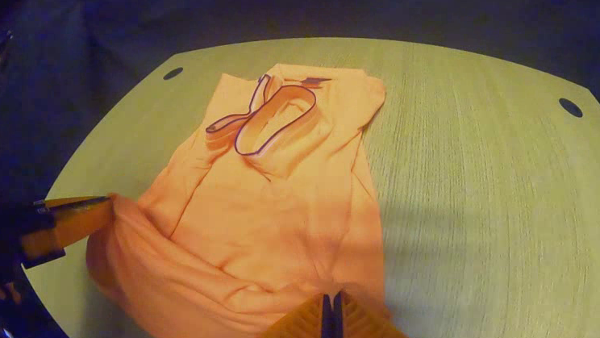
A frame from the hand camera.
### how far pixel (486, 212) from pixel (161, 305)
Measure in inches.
12.1 inches.

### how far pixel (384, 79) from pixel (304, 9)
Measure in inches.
11.2 inches.

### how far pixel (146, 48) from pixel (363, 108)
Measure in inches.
26.7 inches.

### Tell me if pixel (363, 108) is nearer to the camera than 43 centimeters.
Yes.

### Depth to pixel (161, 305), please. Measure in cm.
17.2 centimeters.

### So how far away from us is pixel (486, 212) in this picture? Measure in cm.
18.6 centimeters.

